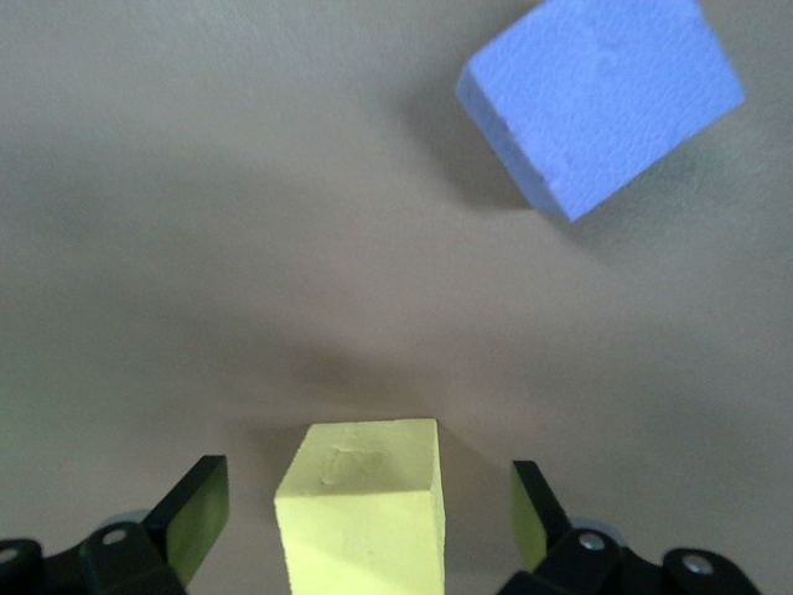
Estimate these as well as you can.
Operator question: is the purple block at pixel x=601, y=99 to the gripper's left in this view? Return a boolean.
false
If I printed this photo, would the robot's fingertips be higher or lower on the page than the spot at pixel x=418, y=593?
Higher.
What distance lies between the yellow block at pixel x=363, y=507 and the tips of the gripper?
Roughly 1.1cm.
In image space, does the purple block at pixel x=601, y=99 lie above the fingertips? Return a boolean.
True.
